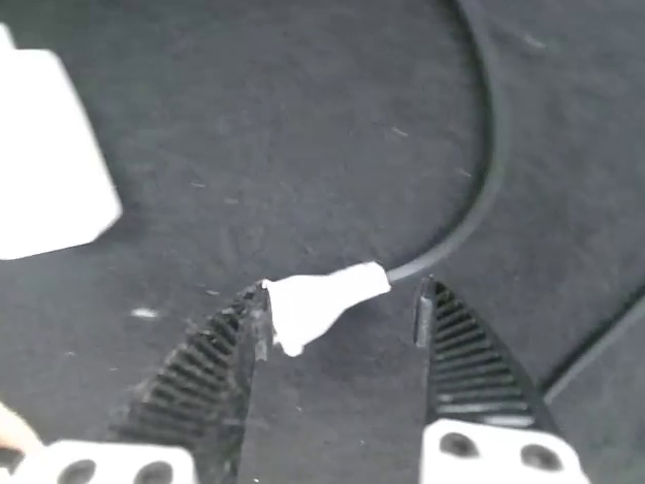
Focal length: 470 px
<question>Estimate depth: the surface at (172, 294).
(A) 109mm (B) 154mm</question>
<answer>B</answer>
<question>Report the point-to-point distance between the surface at (39, 419) and the white outlet block at (42, 170).
(A) 663mm (B) 364mm (C) 199mm (D) 109mm</question>
<answer>D</answer>
<question>Say whether the white outlet block at (42, 170) sits closer to the lens than the surface at (39, 419) does.
(A) No (B) Yes</question>
<answer>B</answer>
<question>Tell me how far it is between the surface at (547, 72) and the surface at (25, 27).
(A) 644mm (B) 135mm (C) 295mm</question>
<answer>B</answer>
<question>Tell me the distance from the viewpoint to the surface at (349, 100).
(A) 127mm (B) 338mm (C) 207mm</question>
<answer>A</answer>
<question>How far does the camera sit from the surface at (547, 72)?
(A) 77mm (B) 125mm</question>
<answer>B</answer>
<question>Looking at this photo, what's the depth of the surface at (412, 115)?
(A) 523mm (B) 129mm (C) 260mm</question>
<answer>B</answer>
